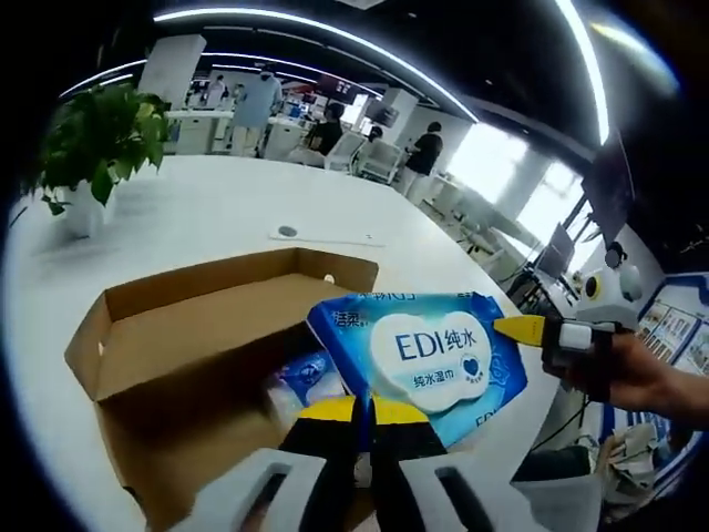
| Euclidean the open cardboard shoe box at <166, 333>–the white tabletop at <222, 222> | 0.314 meters |
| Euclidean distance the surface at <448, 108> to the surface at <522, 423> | 5.810 meters |
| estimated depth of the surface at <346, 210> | 0.664 meters |
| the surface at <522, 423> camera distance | 0.309 meters |
